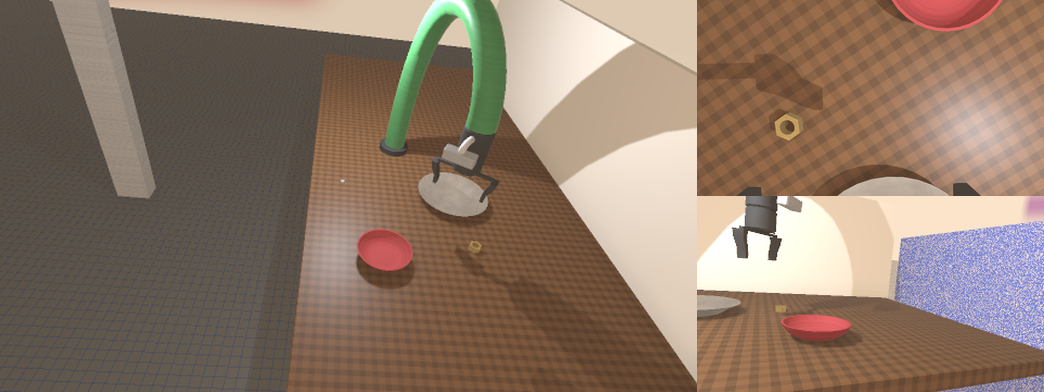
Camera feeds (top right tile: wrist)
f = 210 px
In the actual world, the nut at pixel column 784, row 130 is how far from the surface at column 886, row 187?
130 mm
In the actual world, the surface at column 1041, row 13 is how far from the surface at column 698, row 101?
394 mm
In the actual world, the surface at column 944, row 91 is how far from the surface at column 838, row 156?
143 mm
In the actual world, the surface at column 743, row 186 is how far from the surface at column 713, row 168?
41 mm
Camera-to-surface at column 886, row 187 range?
233 mm
